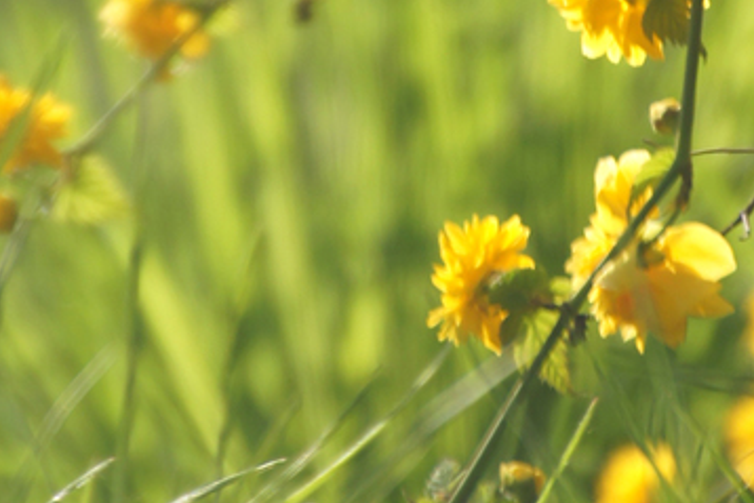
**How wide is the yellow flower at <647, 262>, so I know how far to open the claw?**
40 millimetres.

